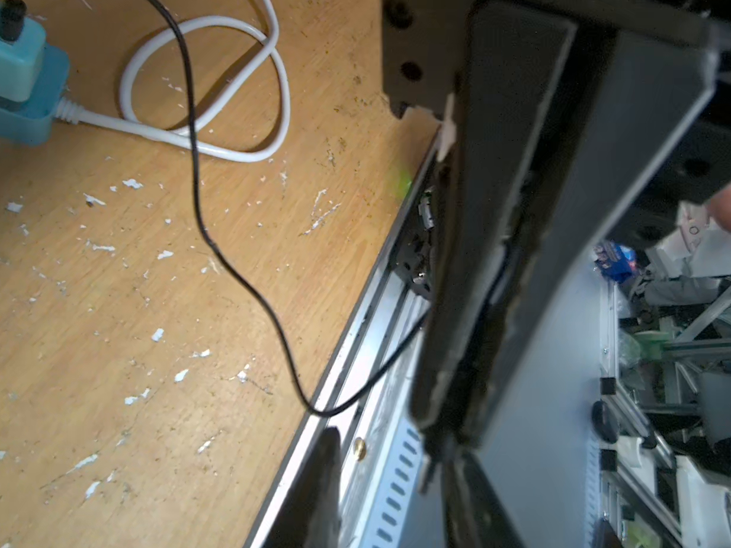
[request] need the TCP aimed at the blue power strip located at (23, 125), camera frame up or down?
[reply] up
[request] How far forward of the tool tip is the blue power strip located at (23, 125), along the tool axis? Measure in millimetres.
[reply] 153
[request] Which side would I find the blue power strip located at (23, 125) on relative to my fingers, left or right?
[reply] left
